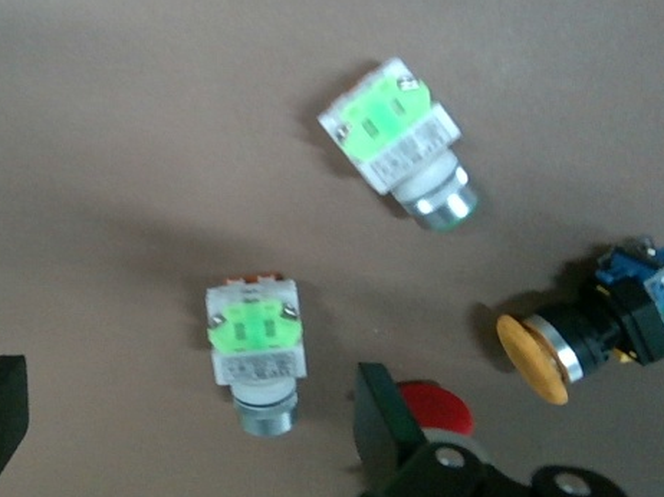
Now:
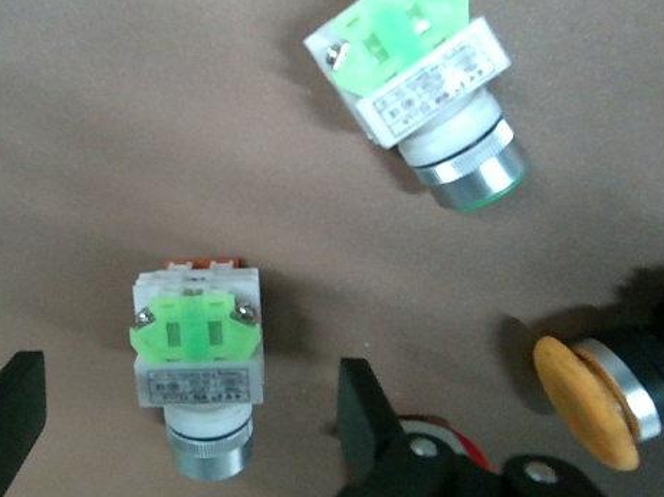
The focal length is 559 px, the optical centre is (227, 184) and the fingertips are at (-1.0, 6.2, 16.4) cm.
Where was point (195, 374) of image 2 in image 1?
[256, 359]
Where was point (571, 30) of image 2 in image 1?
[503, 99]
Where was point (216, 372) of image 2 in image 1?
[271, 356]
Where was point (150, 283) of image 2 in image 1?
[218, 296]
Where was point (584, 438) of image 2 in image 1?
[534, 386]
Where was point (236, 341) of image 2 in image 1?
[284, 333]
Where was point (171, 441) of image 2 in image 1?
[237, 408]
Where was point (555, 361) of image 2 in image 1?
[510, 332]
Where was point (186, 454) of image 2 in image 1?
[249, 417]
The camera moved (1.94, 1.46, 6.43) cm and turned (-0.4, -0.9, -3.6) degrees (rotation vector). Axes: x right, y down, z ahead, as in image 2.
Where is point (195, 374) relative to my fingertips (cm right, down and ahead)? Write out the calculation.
Same point in image 1: (256, 359)
Lens distortion: small
Corrected for the turn = (256, 359) rotated by (0.4, 0.9, 3.6) degrees = (254, 357)
Disparity in x = 254 − 195 = 59 px
Pixels from centre = 254 − 227 = 27 px
Depth = (focal length × move right − pixels from centre × move ahead) / disparity = (559 × 1.94 − 27 × 6.43) / 59 = (1084.46 − 173.61) / 59 = 910.85 / 59 = 15.4 cm
Right of the camera = (x − centre x) × depth / focal length = (195 − 227) × 15.4 / 559 = -0.9 cm
Down from the camera = (y − centre y) × depth / focal length = (374 − 184) × 15.4 / 559 = 5.2 cm
Offset = (right, down, depth) − fingertips = (-0.9, 5.2, 15.4) − (-1.0, 6.2, 16.4) = (0.1, -1.0, -1.0) cm
If I closed now, would that point be between the fingertips? maybe
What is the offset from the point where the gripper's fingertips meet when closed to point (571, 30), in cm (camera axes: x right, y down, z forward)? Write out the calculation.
Same point in image 1: (503, 99)
Lens distortion: small
Corrected for the turn = (503, 99) rotated by (0.4, 0.9, 3.6) degrees = (519, 112)
Disparity in y = 112 − 30 = 82 px
Pixels from centre = 112 − 184 = -72 px
Depth = (focal length × move down − pixels from centre × move ahead) / disparity = (559 × 1.46 − (-72) × 6.43) / 82 = (816.14 − (-462.96)) / 82 = 1279.1 / 82 = 15.6 cm
Right of the camera = (x − centre x) × depth / focal length = (571 − 227) × 15.6 / 559 = 9.6 cm
Down from the camera = (y − centre y) × depth / focal length = (30 − 184) × 15.6 / 559 = -4.3 cm
Offset = (right, down, depth) − fingertips = (9.6, -4.3, 15.6) − (-1.0, 6.2, 16.4) = (10.6, -10.5, -0.8) cm
If I closed now, would that point be between the fingertips? no
